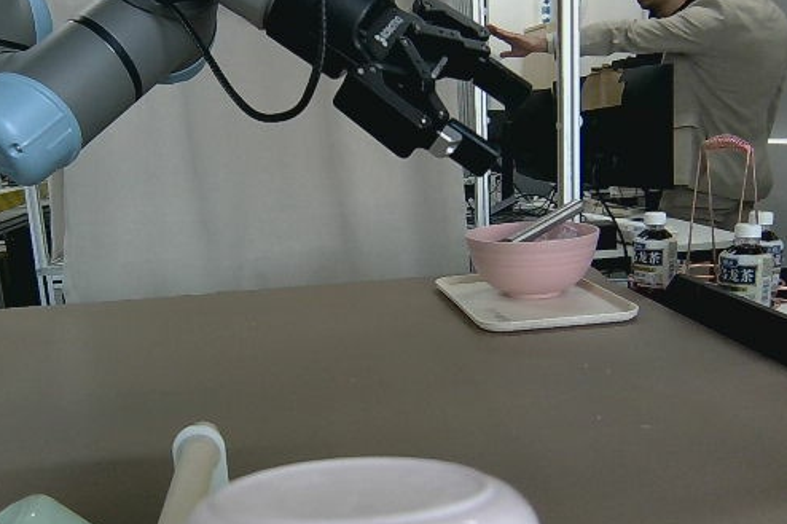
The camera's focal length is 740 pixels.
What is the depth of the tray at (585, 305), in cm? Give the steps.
Actual span ≈ 25.0 cm
Edges: (453, 301), (638, 309)
Apparent span = √((638 − 453)² + (309 − 301)²) = 185 px
Depth = focal length × actual span / apparent span = 740 × 25.0 / 185 = 100.0 cm
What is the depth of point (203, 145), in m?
1.877
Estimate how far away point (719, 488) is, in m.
0.548
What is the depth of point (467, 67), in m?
0.481
